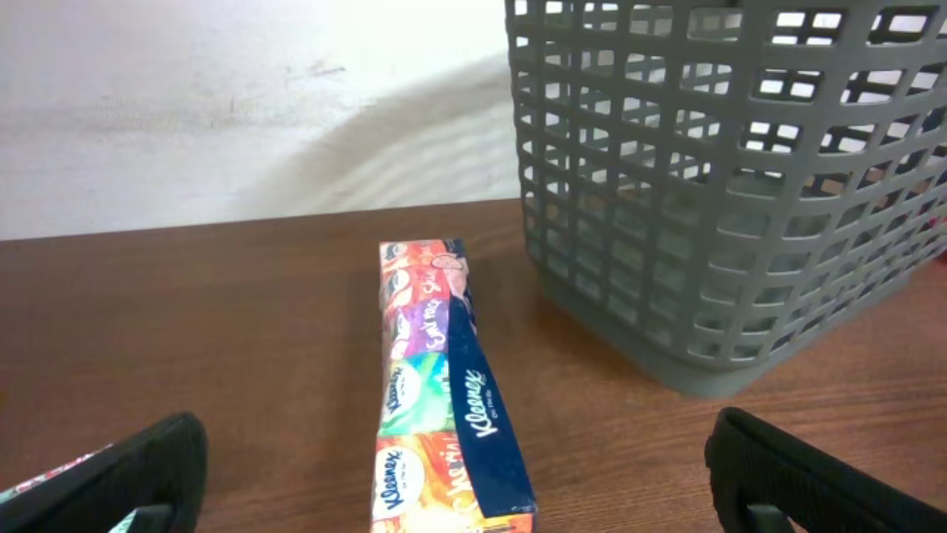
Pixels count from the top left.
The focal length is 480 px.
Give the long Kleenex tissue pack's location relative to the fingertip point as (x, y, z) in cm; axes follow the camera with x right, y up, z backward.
(-1.0, -6.5, -12.6)
